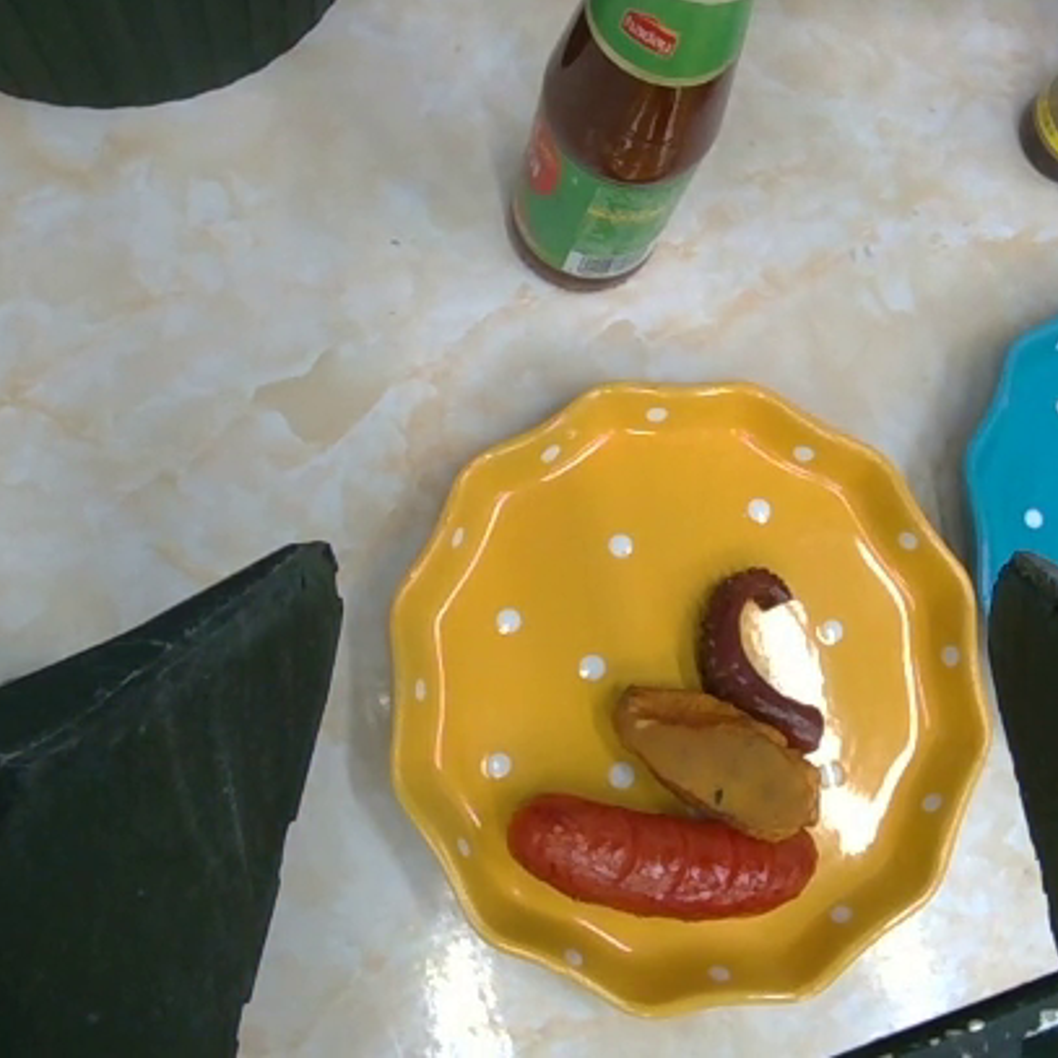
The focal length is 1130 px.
Does the yellow plate at [677, 484] measure narrower than 10in? Return a boolean.
=> true
With respect to the yellow plate at [677, 484], does the sauce bottle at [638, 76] appear down or up in the frame?
=> up
